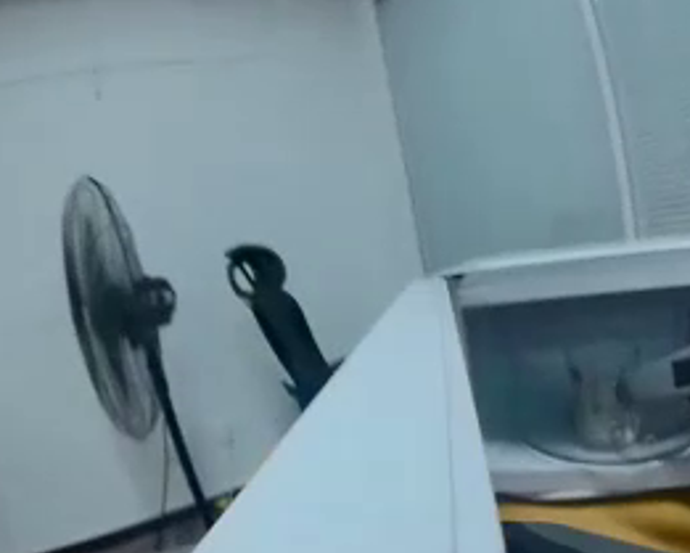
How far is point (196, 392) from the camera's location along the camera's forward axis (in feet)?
5.736

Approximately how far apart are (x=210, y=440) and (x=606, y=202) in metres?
1.851

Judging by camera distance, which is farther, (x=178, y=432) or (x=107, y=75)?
(x=107, y=75)

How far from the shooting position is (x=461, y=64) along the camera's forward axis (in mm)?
1487

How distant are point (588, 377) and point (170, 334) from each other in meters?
1.728

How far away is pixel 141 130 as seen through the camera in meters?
1.769

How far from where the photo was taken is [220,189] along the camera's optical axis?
6.136 ft

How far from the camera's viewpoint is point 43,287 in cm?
156.4

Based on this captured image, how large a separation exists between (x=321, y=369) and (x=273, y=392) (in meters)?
0.736

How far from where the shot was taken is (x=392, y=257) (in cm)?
199.6

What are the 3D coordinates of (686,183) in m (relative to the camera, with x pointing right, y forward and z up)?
(0.858, 0.806, 0.267)

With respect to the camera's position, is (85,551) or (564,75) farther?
(85,551)

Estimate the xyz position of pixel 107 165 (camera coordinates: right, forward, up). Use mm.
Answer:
(-1070, 1706, 512)

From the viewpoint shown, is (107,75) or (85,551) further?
(107,75)

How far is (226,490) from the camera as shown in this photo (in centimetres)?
172.9

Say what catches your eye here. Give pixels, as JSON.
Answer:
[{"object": "door", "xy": [376, 453]}]

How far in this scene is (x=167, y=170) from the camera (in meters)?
1.796

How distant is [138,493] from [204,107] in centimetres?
181.2
